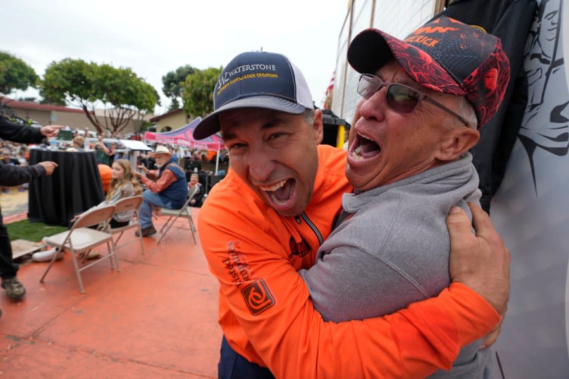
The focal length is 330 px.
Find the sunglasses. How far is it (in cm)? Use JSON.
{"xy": [398, 95], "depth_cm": 53.4}
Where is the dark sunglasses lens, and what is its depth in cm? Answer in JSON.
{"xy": [402, 98], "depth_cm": 52.9}
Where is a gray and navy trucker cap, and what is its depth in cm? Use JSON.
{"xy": [256, 88], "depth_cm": 59.6}
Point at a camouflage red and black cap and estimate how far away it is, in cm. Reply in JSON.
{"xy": [441, 60], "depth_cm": 50.5}
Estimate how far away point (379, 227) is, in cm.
46.7
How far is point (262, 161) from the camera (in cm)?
60.0
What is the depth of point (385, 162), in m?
0.544
